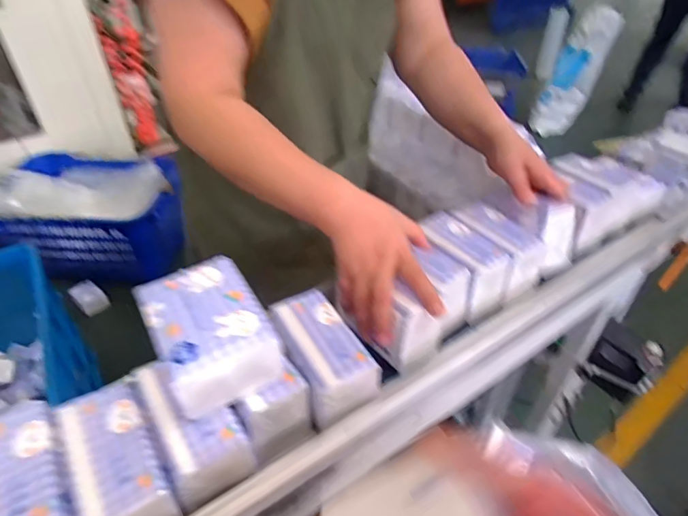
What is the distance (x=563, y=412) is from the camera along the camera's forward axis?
979mm

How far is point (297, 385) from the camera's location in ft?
1.324

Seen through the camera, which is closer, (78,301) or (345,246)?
(345,246)

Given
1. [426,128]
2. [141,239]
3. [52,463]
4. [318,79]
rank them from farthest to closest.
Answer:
1. [141,239]
2. [426,128]
3. [318,79]
4. [52,463]

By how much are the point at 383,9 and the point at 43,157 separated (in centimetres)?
200.9

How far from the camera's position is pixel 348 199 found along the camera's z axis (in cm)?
48.9

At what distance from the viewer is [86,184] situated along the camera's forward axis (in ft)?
6.582

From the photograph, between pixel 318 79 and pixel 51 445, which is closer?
pixel 51 445

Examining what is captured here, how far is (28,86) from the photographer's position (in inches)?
73.46

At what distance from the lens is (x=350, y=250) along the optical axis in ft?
1.612

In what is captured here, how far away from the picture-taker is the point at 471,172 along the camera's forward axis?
2.726 ft

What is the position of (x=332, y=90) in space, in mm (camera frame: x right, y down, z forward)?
(-16, -234, 622)

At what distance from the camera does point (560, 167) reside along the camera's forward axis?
72.1cm

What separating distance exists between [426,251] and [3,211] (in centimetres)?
177.0

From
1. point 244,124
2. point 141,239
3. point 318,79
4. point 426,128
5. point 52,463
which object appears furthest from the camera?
point 141,239

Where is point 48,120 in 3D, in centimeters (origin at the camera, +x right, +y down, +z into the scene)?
(-130.5, -60.8, 197.0)

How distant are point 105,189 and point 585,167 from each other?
1.958 metres

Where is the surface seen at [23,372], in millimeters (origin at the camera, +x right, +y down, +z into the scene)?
(-916, 326, 1277)

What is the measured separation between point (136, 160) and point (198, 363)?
7.229ft

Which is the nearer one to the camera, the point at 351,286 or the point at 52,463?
the point at 52,463

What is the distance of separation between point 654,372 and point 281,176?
0.739 m

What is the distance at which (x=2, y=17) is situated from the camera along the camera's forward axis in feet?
5.527

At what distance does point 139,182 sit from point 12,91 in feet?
2.239
